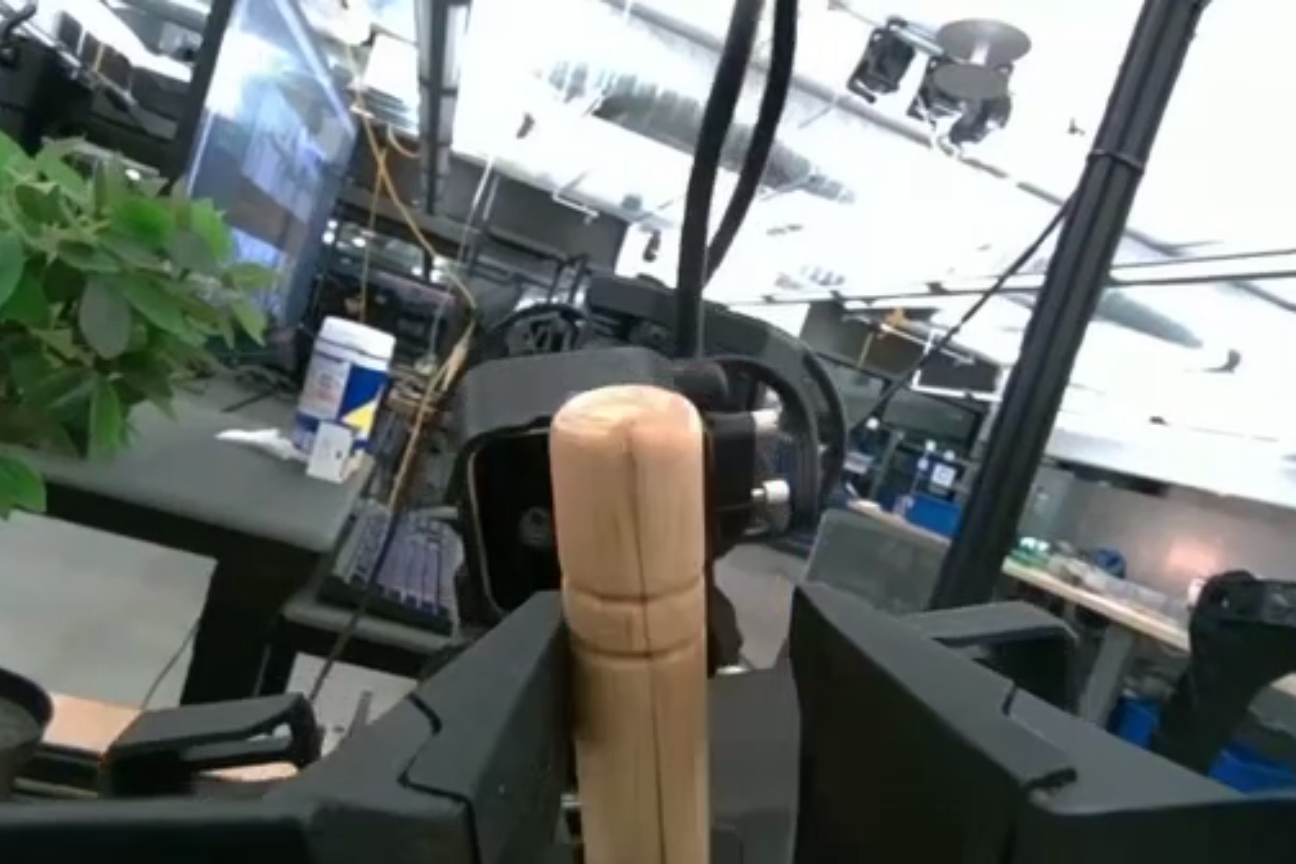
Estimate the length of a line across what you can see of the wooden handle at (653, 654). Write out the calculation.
Real span ≈ 1.5 cm
Edge pixels: (575, 656), (703, 654)
Apparent span = √((703 − 575)² + (656 − 654)²) = 128 px
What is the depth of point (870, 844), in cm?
8.3
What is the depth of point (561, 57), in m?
4.271
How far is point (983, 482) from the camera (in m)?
0.656
